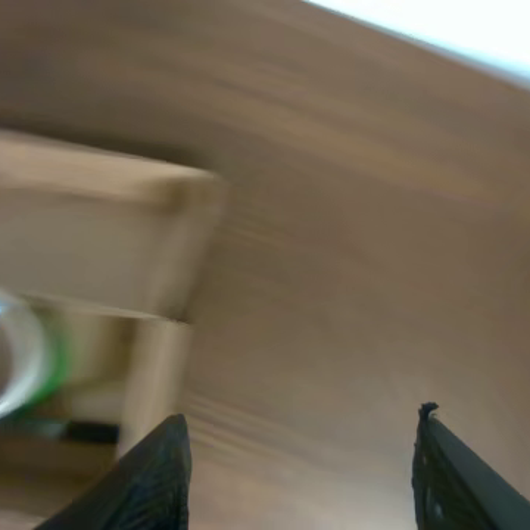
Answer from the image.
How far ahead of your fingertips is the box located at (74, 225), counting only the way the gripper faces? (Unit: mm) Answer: approx. 268 mm
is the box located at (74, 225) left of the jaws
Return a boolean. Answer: true
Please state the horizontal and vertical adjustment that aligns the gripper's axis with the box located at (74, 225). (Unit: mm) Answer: 176 mm to the left; 53 mm down
